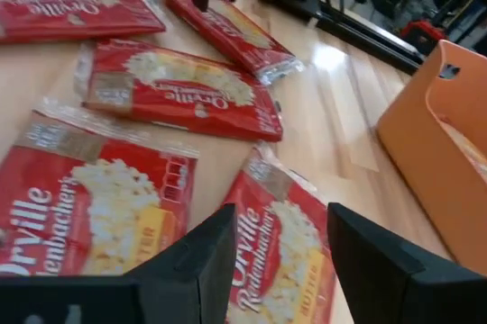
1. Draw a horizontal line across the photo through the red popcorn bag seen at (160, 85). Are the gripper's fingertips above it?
Nope.
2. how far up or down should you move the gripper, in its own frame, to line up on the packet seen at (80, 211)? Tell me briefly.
Shift 2.3 cm down.
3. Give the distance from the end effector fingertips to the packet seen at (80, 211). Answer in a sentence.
The packet seen at (80, 211) lies roughly 11.5 cm from the fingertips.
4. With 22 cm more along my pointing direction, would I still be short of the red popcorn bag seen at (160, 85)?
Nope
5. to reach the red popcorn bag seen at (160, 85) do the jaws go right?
Nope
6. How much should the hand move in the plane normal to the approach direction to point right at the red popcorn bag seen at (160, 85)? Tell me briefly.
You'd move 8.8 cm to the left and 3.2 cm up.
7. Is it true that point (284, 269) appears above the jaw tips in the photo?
Nope.
